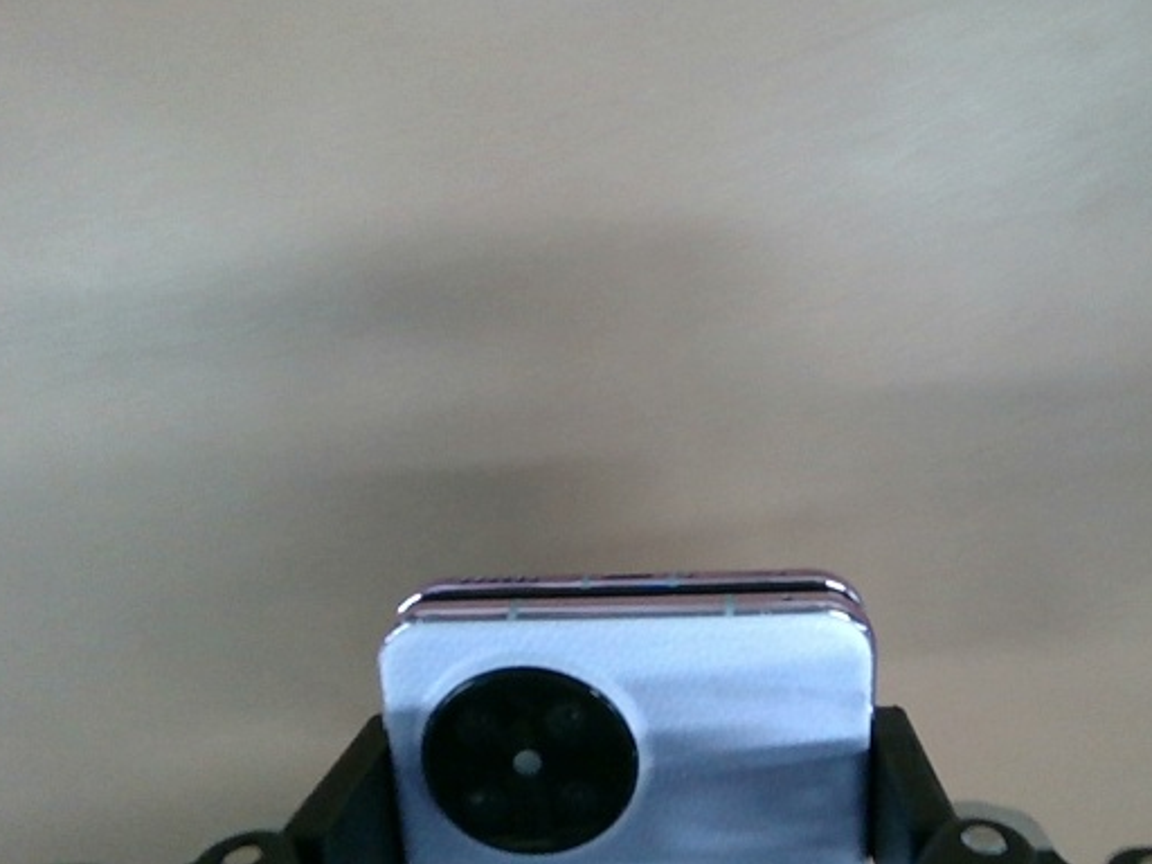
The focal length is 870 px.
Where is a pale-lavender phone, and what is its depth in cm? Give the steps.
Pixel: (624, 741)
Edges: (397, 762), (867, 762)
Span in pixels = 867 - 397 = 470 px
Real span ~ 6.8 cm
Depth = focal length * real span / span in pixels = 870 * 6.8 / 470 = 12.6 cm
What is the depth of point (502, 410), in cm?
26.5
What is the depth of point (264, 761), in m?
0.293
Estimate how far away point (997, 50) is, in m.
0.240
